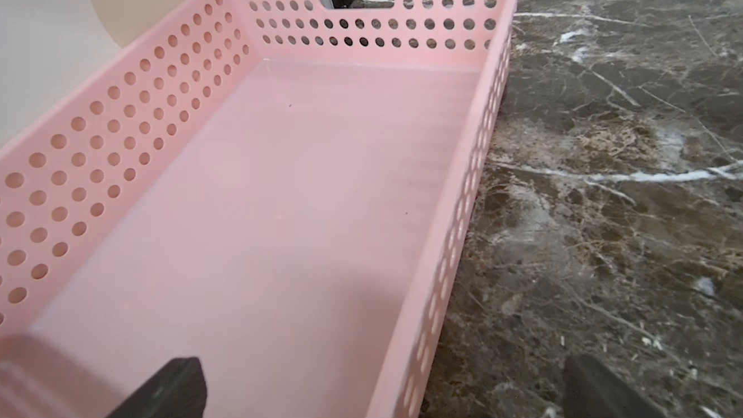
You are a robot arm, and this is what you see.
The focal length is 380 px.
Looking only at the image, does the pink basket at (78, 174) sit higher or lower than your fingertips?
Higher
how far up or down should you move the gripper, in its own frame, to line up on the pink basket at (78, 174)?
Down by 2.2 centimetres
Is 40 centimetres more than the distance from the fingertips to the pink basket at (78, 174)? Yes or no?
Yes
